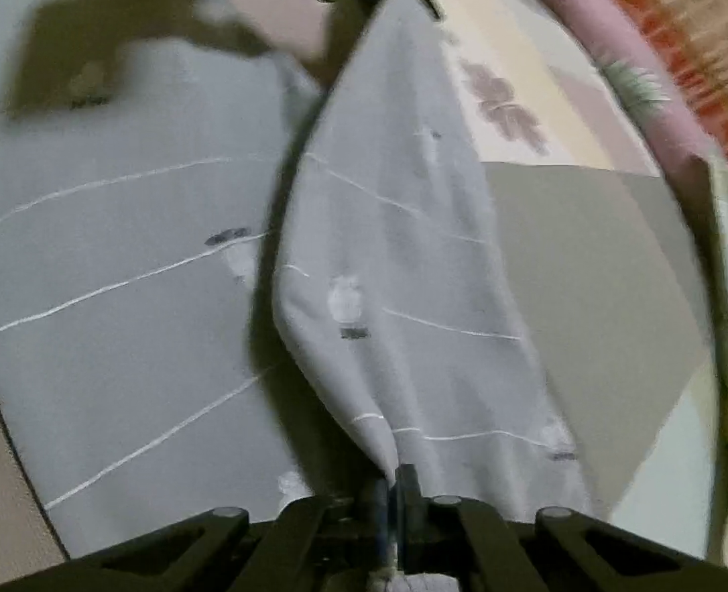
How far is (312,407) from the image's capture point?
0.553 ft

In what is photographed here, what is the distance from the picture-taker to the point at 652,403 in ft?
1.13

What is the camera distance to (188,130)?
0.19 meters

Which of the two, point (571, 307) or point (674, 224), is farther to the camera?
point (674, 224)

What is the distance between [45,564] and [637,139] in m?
0.90

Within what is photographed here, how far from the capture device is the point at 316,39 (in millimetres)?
289

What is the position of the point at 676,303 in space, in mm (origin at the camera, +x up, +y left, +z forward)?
(2, -349, 482)

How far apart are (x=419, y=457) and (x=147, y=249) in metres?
0.12

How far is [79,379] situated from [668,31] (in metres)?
2.65

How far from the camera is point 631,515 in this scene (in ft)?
0.87

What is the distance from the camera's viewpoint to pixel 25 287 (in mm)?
129

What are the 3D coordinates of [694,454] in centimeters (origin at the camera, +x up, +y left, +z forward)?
(-13.6, -30.3, 36.7)

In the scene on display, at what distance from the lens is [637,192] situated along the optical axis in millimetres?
566

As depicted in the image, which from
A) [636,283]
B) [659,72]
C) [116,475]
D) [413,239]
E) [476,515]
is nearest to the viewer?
[476,515]

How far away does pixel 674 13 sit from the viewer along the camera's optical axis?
1781 mm

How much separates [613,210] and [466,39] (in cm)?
23.0

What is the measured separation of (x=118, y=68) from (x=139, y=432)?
6.14 inches

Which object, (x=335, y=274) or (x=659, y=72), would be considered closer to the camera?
(x=335, y=274)

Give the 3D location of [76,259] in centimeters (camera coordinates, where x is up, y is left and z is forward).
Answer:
(1.4, 9.3, 14.3)

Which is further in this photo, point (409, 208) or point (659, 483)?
point (659, 483)

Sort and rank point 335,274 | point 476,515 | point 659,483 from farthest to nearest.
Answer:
point 659,483, point 335,274, point 476,515

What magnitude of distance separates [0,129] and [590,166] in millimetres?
512

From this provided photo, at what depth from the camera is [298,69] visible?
249mm
